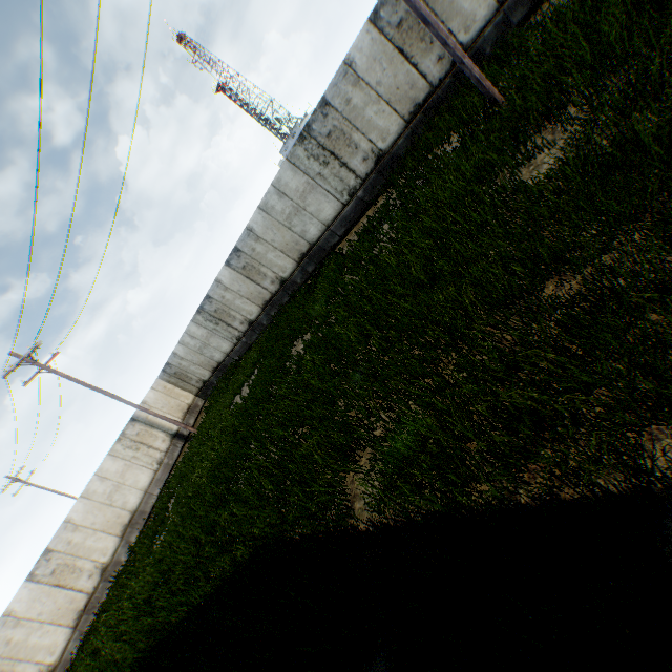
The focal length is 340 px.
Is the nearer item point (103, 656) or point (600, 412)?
point (600, 412)

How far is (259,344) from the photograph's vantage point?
17.1 m

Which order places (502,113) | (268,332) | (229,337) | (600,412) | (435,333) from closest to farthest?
(600,412), (435,333), (502,113), (268,332), (229,337)

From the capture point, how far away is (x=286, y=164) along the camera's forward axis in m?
13.2

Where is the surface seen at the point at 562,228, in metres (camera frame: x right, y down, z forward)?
(2.79, -1.33, 4.15)

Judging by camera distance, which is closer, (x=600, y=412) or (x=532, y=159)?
(x=600, y=412)

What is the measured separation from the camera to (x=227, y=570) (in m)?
6.70

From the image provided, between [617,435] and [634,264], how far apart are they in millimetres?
1781

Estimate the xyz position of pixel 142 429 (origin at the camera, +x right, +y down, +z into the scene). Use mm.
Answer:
(-12351, 5991, 21422)

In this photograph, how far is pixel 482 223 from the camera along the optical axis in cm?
595

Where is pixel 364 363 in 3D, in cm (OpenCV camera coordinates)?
(56, 54, 649)

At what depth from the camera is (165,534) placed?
13508 millimetres

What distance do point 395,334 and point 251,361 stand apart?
1185 cm

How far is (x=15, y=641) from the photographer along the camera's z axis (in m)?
14.1

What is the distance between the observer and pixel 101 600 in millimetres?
16219

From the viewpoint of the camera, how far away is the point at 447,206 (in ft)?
23.4

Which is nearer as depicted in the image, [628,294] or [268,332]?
[628,294]

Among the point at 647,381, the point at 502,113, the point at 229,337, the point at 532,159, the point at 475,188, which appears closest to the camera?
the point at 647,381

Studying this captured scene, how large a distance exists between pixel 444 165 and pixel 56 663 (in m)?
24.4

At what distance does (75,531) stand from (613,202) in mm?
23937

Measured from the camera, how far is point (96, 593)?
1622 cm

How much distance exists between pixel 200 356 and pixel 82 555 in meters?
11.5

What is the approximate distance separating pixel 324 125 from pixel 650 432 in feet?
42.7
